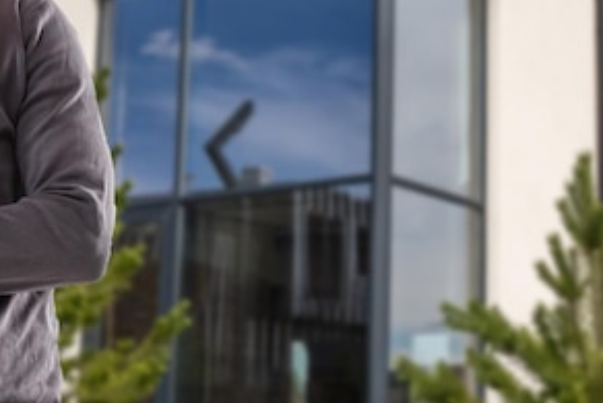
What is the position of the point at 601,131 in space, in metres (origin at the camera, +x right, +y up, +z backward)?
(2.24, 0.53, -10.15)

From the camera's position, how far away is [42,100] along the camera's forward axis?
1085mm

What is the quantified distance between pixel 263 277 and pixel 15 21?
7047 millimetres

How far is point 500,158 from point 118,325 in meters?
2.70

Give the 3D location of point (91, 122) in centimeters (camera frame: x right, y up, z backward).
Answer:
(-18, 7, -111)

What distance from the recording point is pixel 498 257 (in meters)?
8.54

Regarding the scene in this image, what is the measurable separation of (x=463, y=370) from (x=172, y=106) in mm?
2525

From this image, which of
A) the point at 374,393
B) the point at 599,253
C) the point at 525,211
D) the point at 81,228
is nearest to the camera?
the point at 81,228

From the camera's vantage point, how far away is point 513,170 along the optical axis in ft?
28.7

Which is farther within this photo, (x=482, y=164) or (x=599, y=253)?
(x=482, y=164)

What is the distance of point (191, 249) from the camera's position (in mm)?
8513

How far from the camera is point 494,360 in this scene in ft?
15.5

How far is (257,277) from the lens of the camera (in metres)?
8.16

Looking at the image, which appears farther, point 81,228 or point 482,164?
point 482,164

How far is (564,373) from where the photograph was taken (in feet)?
15.2

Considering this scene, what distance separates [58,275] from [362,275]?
6.68 meters

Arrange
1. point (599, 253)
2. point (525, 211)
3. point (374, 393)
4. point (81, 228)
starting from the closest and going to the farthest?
point (81, 228), point (599, 253), point (374, 393), point (525, 211)

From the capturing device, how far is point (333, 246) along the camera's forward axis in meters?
7.83

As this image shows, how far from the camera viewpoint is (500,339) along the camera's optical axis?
4.71 metres

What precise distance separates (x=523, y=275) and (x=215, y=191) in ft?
6.87

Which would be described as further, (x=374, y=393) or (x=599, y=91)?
(x=599, y=91)

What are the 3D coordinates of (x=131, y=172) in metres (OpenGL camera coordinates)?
(-1.13, 0.19, -8.90)

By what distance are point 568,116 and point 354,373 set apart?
3061mm
